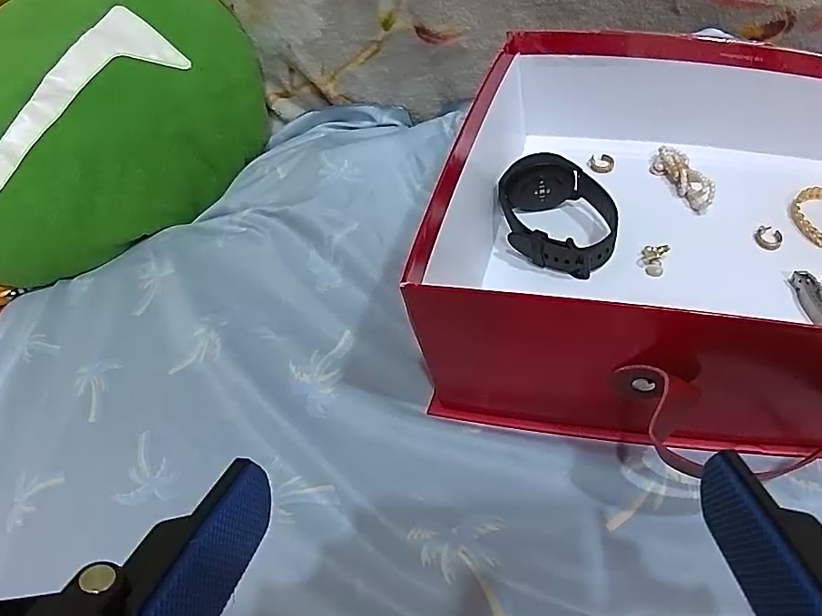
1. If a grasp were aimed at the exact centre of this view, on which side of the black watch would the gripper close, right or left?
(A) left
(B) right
(A) left
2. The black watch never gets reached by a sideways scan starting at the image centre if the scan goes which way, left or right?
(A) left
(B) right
(A) left
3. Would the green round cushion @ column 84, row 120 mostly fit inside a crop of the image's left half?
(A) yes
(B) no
(A) yes
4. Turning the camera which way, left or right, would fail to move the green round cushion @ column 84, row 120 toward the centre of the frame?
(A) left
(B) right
(B) right
